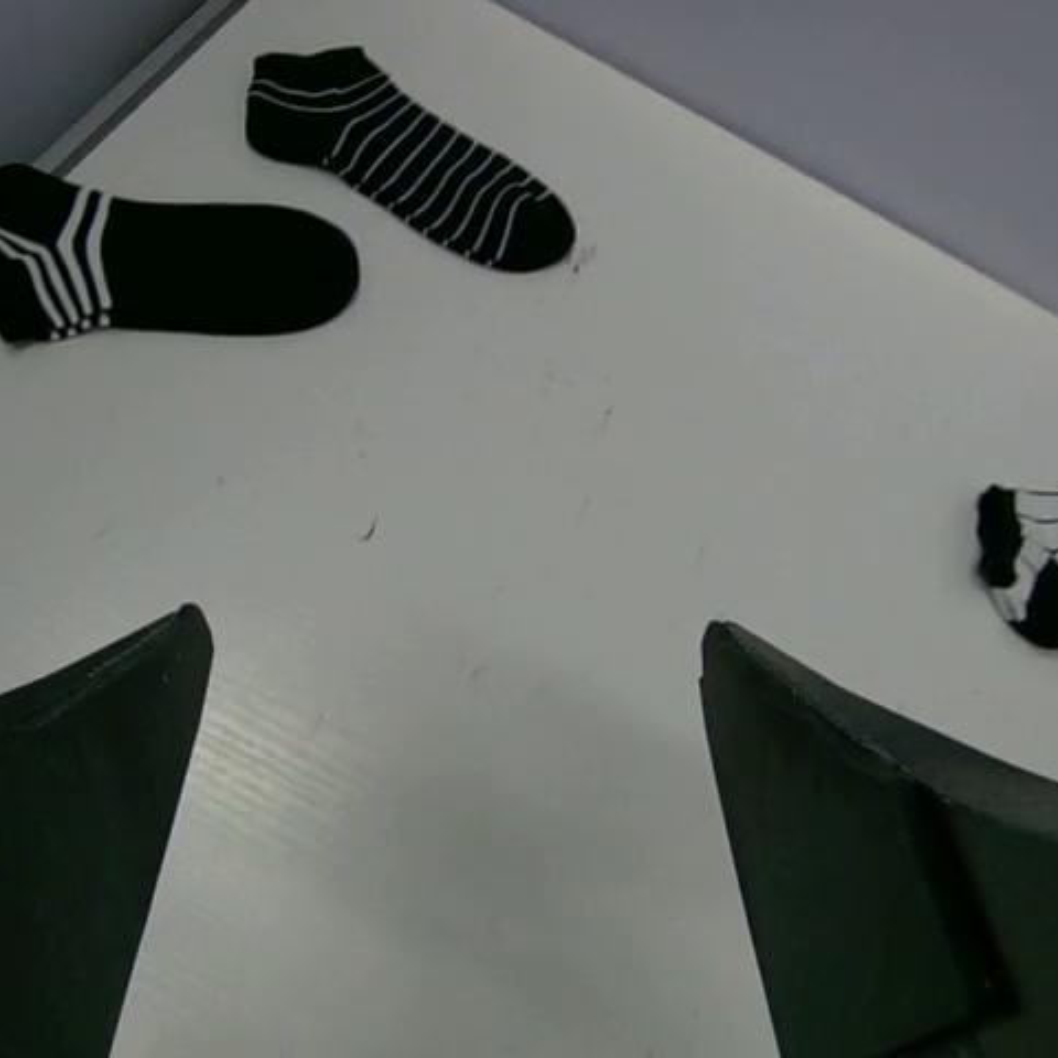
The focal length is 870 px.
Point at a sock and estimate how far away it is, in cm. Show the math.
Position in the image: (327, 111)
Opposite edges: (254, 72), (574, 236)
Size in the image = √((574 - 254)² + (236 - 72)²) = 360 px
Physical size ≈ 19.8 cm
Distance from the camera = focal length × physical size / size in the image = 870 × 19.8 / 360 = 47.9 cm
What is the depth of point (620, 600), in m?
0.410
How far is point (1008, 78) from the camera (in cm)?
48.7
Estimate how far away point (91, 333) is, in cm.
39.6
